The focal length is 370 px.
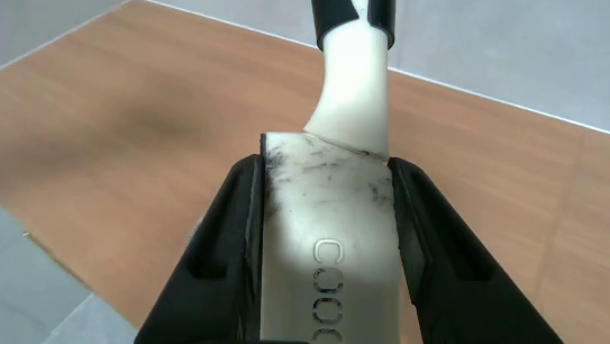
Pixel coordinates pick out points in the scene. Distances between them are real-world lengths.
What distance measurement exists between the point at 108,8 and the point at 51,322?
1.02 meters

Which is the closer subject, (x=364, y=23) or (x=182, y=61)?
(x=364, y=23)

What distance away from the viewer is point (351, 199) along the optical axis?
113mm

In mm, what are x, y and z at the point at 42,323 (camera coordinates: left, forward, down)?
(857, 1173, 494)

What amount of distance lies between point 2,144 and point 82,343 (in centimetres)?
88.4

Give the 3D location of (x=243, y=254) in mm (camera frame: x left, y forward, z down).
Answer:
(15, 87, 20)

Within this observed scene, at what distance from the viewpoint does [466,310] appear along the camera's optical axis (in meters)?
0.07

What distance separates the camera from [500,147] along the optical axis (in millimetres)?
563

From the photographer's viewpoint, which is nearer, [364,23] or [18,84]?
[364,23]

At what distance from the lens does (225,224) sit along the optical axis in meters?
0.10

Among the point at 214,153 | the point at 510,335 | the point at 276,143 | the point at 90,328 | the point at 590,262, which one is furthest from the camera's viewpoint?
the point at 90,328

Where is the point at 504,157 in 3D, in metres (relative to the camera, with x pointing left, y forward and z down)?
(-0.296, 0.549, -0.021)

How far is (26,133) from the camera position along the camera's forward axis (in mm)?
706

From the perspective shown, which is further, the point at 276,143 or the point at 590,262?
the point at 590,262

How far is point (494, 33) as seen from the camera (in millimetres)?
568

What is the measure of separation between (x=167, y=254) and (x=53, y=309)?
3.372ft

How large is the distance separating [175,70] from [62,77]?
276mm

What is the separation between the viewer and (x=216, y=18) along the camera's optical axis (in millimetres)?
932

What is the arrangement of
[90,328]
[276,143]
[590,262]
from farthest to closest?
[90,328], [590,262], [276,143]

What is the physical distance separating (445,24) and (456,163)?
234mm

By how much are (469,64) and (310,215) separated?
617 millimetres

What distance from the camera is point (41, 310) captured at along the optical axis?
116.6cm

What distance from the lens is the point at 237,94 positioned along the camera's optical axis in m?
0.72
